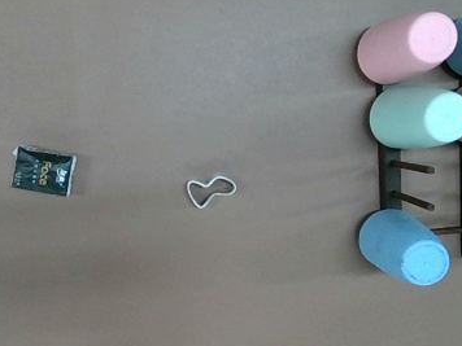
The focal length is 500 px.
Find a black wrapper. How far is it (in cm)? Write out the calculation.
Position in the image: (43, 173)
Edges: (14, 166), (72, 176)
Span in the image = sqrt((72 - 14)**2 + (176 - 166)**2) = 59 px
Actual span ~ 7.6 cm
Distance from the camera = focal length * actual span / span in the image = 500 * 7.6 / 59 = 64.4 cm
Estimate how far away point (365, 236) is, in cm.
64.4
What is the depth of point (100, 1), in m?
0.630
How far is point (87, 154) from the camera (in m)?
0.658
